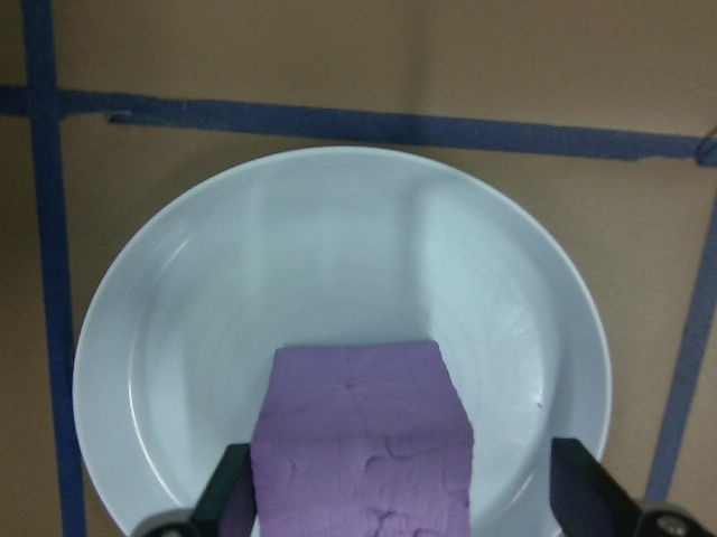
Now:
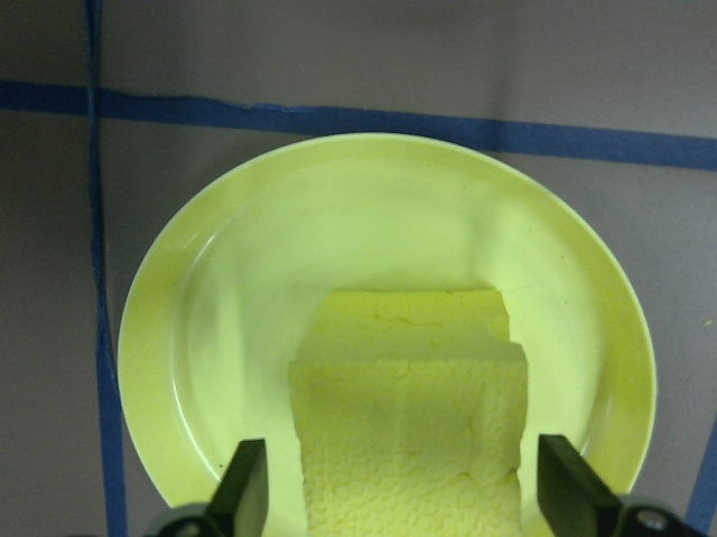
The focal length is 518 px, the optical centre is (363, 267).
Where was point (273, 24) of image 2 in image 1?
out of view
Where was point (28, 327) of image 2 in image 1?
out of view
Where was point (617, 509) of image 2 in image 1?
on the gripper
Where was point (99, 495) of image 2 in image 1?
out of view
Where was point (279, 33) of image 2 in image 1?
out of view
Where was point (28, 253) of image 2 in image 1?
out of view
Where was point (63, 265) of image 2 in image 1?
out of view
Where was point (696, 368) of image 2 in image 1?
out of view
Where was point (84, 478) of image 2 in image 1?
out of view
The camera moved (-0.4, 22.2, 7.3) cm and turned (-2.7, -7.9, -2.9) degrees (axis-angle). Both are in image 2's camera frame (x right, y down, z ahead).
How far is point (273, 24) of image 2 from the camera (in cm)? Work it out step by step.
Match in image 1: out of view, so can't triangulate
Estimated depth ~ 18.0 cm
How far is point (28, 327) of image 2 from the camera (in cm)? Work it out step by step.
Match in image 1: out of view, so can't triangulate
Estimated depth ~ 22.3 cm
